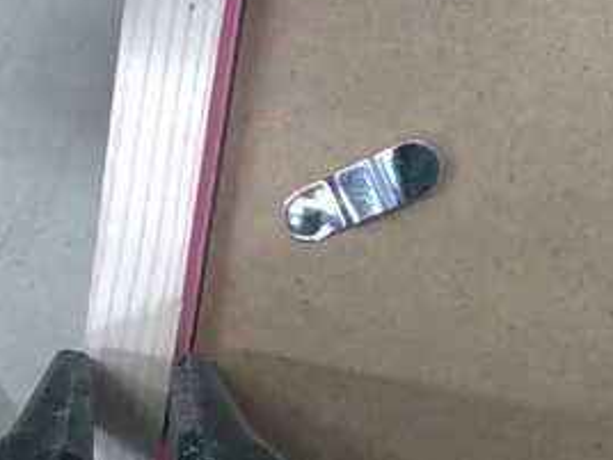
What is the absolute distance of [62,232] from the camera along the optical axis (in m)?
0.253

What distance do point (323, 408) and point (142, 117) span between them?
0.185ft

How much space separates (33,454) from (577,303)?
0.092 metres

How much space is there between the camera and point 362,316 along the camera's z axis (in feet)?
0.540

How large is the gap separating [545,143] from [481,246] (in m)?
0.018

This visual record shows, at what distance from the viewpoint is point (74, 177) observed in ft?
0.819

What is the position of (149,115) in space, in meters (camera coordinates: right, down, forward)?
(-0.025, -0.018, 0.158)

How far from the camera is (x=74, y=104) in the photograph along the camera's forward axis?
0.247 metres

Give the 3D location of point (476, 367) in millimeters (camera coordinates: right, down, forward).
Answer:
(26, 22, 163)

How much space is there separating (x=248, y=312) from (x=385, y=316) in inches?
0.88

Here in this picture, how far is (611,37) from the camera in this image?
0.503 ft

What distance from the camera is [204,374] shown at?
0.131 m

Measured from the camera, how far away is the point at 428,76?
0.519 ft

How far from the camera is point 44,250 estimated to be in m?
0.256

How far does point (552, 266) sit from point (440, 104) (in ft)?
0.098

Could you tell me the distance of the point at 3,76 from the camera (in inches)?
9.99

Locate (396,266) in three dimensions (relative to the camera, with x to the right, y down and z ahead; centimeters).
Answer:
(1.4, 0.6, 16.3)
